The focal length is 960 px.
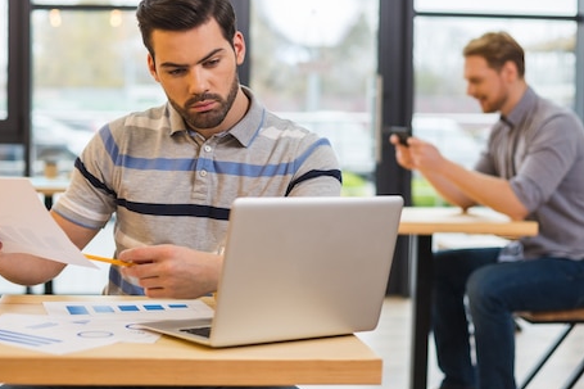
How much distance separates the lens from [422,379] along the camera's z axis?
3.31m

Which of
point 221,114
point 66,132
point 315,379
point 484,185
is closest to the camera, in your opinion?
point 315,379

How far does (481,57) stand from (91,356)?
8.13 ft

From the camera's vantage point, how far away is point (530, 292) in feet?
10.4

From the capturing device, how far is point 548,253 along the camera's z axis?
331 centimetres

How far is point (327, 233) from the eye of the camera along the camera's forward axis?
1382mm

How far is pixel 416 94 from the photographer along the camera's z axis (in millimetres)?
5809

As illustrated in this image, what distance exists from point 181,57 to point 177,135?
205 mm

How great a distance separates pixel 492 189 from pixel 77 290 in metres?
3.07

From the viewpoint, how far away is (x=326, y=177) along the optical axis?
202 centimetres

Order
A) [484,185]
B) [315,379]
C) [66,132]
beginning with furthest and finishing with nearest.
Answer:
[66,132] > [484,185] > [315,379]

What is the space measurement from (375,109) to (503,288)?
2.72 metres

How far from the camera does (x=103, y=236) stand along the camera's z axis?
553 centimetres

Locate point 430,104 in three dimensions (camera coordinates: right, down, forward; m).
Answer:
(0.84, -0.55, 5.83)

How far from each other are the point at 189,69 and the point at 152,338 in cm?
69

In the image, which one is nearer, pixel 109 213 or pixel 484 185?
pixel 109 213

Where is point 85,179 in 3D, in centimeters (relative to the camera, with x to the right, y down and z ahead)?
(-45, -3, 209)

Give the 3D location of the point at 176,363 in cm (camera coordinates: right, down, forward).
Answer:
(-16, 24, 134)

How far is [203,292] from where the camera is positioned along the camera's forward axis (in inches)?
64.5

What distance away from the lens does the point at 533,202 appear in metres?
3.22

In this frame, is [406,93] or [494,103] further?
[406,93]

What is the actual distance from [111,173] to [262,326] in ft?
2.60

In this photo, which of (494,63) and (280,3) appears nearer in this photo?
(494,63)
